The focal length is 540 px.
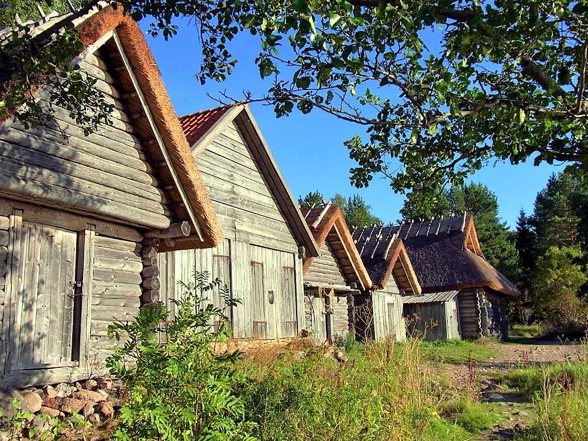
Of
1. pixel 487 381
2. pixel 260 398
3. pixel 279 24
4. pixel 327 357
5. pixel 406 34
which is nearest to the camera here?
pixel 279 24

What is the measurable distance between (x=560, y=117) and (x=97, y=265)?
19.0ft

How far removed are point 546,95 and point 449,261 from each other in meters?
24.6

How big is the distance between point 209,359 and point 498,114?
314 cm

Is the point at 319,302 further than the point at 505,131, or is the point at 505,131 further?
the point at 319,302

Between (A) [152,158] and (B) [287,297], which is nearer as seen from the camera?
(A) [152,158]

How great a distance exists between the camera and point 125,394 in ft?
20.1

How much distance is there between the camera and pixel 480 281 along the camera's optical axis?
25.9 m

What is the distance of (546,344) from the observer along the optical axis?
24.4 m

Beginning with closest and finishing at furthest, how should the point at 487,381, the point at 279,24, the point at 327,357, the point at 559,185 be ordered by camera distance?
the point at 279,24 → the point at 327,357 → the point at 487,381 → the point at 559,185

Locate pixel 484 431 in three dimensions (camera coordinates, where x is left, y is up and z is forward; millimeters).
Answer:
(-2701, -3004, 7644)

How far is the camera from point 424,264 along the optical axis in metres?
28.8

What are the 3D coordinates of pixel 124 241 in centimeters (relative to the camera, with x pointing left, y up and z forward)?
(245, -30, 779)

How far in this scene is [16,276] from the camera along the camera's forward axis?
620cm

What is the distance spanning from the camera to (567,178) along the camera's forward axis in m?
51.7

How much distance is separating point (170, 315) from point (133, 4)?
5497 mm

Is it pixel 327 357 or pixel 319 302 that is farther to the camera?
pixel 319 302

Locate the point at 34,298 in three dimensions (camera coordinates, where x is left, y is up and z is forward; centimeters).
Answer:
(308, -93, 640)

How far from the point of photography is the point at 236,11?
517 centimetres

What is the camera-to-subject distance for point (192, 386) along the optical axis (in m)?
4.11

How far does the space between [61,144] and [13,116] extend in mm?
808

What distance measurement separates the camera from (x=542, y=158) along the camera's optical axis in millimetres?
4848

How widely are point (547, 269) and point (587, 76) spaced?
105 ft
